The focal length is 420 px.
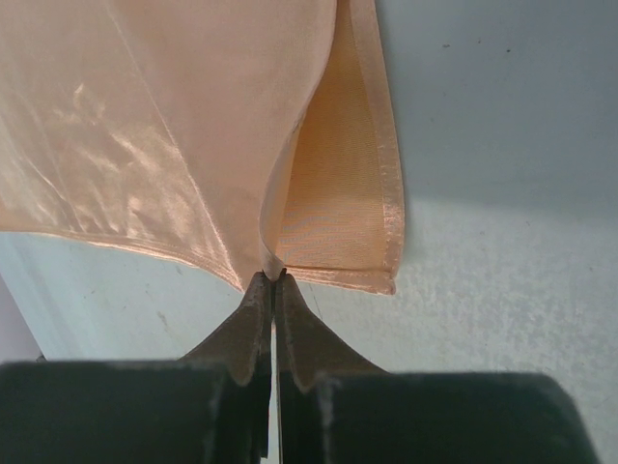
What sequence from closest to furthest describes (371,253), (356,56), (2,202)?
(356,56)
(371,253)
(2,202)

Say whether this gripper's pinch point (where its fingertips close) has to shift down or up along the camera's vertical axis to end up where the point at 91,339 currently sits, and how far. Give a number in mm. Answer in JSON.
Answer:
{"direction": "down", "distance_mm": 108}

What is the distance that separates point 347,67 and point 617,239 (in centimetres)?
9.0

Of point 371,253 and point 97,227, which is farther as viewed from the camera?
point 97,227

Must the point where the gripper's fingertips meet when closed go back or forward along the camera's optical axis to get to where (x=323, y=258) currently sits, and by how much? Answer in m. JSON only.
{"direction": "forward", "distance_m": 0.032}

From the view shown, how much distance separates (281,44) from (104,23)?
0.114 m

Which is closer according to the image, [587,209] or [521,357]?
[587,209]

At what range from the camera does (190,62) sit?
0.178 meters

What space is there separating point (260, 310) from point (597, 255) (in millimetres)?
93

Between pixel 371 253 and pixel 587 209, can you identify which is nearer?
pixel 587 209

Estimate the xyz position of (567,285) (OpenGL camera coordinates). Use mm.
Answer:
(75, -16, -127)

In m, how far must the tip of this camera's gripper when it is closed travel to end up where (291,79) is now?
0.072

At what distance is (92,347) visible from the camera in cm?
47.9

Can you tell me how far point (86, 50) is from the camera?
22.1 centimetres

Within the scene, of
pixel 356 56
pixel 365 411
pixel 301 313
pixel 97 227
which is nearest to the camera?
pixel 365 411

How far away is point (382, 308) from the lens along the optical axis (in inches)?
6.85

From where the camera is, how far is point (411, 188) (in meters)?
0.142

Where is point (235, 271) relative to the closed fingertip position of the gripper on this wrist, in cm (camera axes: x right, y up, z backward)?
(-2.8, -0.4, -7.5)

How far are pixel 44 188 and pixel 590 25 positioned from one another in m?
0.383

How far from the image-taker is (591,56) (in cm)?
10.1

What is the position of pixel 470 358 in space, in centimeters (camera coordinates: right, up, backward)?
(6.0, -4.7, -15.9)

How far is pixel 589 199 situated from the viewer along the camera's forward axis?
0.114 m

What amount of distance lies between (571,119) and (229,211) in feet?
0.474

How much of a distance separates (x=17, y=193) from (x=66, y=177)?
12.8cm

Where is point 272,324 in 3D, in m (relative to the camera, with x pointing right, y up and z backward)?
(-0.009, -0.022, -0.100)

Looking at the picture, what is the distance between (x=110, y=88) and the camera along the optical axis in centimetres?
22.3

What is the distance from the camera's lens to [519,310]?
0.456 ft
